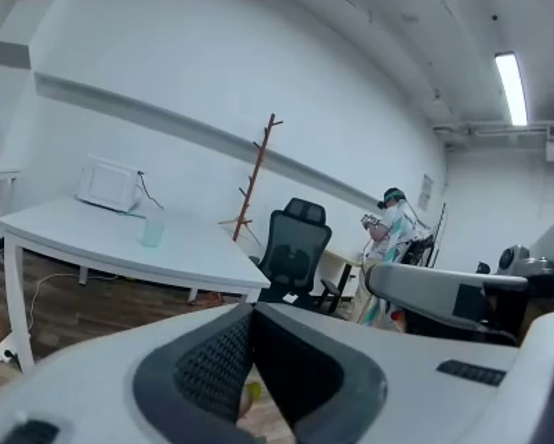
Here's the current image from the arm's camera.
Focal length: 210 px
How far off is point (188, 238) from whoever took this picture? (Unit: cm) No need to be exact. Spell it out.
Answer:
Ninety-eight centimetres
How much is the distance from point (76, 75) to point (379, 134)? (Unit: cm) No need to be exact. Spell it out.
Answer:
Three hundred five centimetres
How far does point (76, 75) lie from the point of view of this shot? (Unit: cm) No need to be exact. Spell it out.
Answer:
Eighty-five centimetres
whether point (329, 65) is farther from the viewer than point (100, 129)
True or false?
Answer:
True
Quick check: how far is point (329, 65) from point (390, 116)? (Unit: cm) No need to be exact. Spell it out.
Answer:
One hundred eleven centimetres
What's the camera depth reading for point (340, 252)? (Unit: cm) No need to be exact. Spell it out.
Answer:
Two hundred forty-eight centimetres
